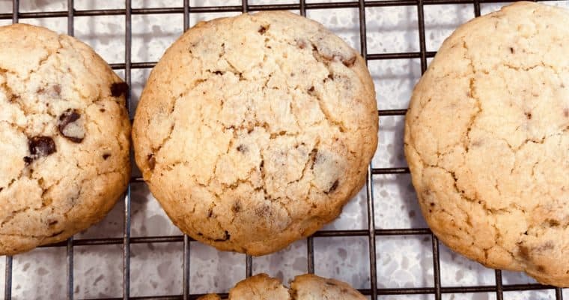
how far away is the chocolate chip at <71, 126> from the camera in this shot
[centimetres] 23.5 centimetres.
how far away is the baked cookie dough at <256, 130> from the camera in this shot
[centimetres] 22.7 centimetres.
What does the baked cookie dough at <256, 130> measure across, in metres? 0.074 metres.
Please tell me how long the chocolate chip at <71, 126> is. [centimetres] 1.0 centimetres.
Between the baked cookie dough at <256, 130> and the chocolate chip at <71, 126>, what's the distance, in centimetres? 5.7 centimetres.
